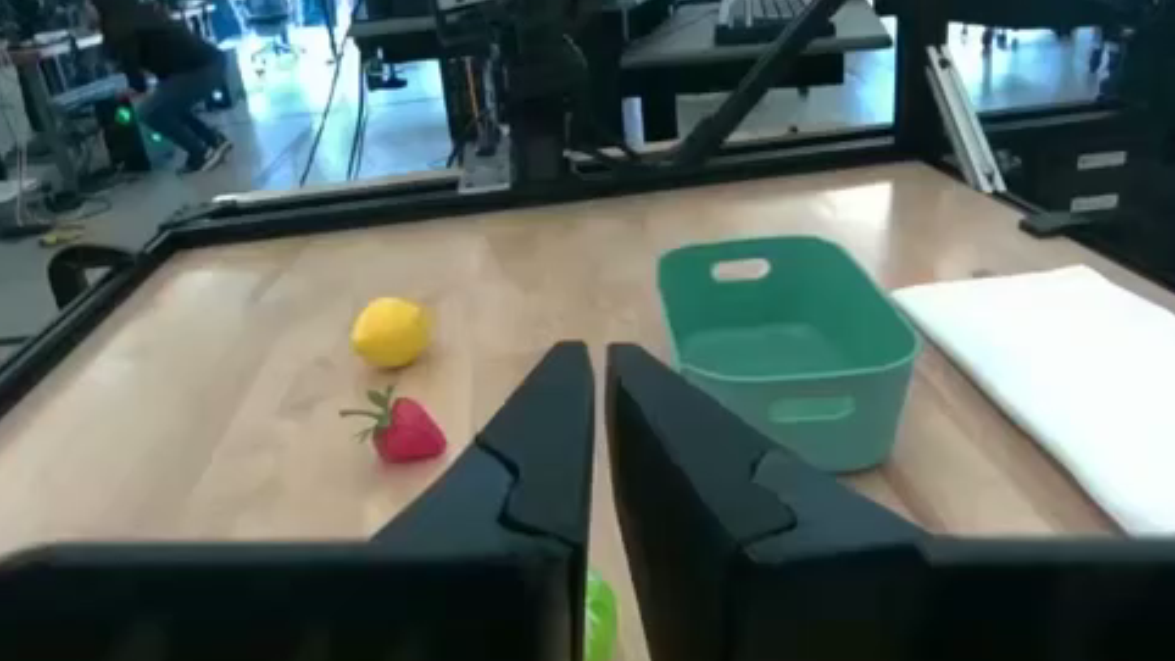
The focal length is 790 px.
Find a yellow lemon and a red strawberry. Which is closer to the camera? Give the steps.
Yellow lemon: pixel (391, 332), depth ≈ 47.8 cm
Red strawberry: pixel (408, 435), depth ≈ 39.0 cm
Depths: 39.0 < 47.8
Closer: red strawberry
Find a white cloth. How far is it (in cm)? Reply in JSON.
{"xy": [1171, 425], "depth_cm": 33.6}
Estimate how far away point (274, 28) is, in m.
4.39
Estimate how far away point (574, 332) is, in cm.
50.5
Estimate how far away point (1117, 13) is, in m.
0.75
